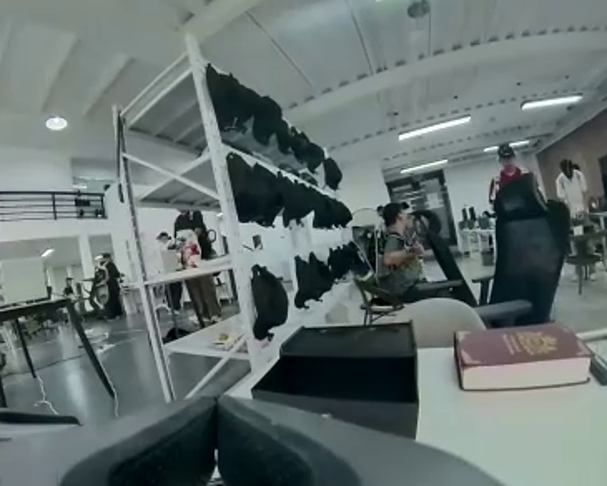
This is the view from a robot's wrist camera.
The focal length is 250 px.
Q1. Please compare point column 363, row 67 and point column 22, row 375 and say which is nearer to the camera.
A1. Comparing how far point column 363, row 67 and point column 22, row 375 are from the camera, the nearer is point column 22, row 375.

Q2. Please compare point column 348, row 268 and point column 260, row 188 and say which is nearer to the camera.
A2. Comparing how far point column 348, row 268 and point column 260, row 188 are from the camera, the nearer is point column 260, row 188.

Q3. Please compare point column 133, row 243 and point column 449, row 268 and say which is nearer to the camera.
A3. Comparing how far point column 133, row 243 and point column 449, row 268 are from the camera, the nearer is point column 133, row 243.

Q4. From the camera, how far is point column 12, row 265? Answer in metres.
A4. From where the picture was taken, point column 12, row 265 is about 0.74 m away.

